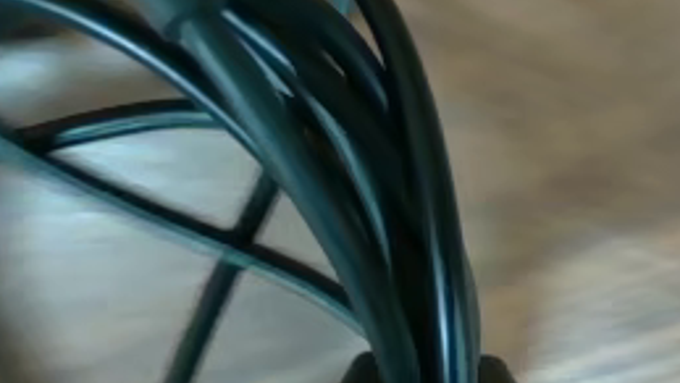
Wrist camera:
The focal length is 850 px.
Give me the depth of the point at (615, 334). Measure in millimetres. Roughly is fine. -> 118
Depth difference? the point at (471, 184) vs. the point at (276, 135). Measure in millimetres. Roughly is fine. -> 32
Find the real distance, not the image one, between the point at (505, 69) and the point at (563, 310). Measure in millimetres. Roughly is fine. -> 35
